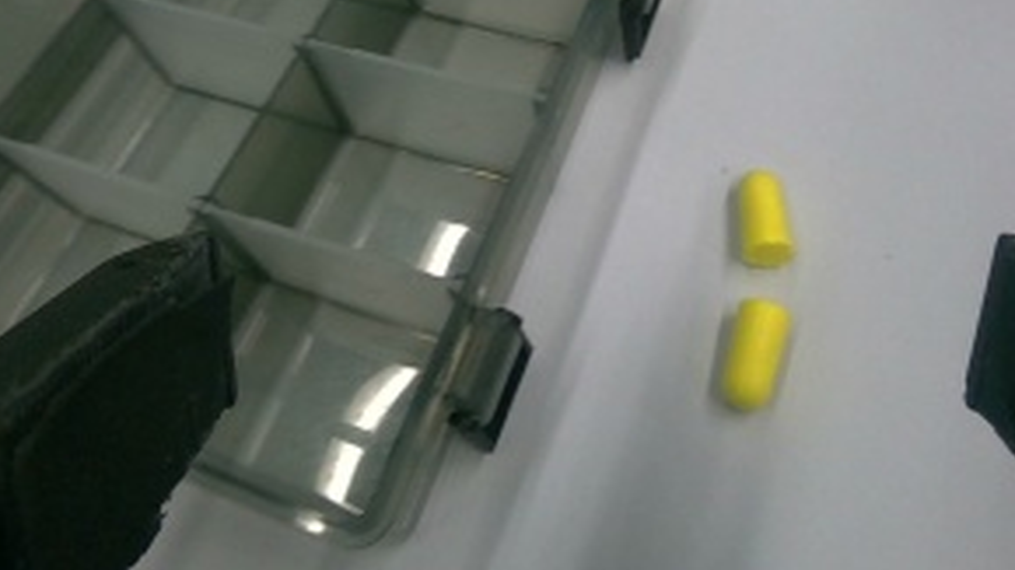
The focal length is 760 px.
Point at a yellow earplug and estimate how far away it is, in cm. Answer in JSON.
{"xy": [761, 190], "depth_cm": 19.3}
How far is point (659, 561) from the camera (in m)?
0.166
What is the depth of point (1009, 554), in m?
0.161
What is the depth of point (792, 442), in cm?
17.5
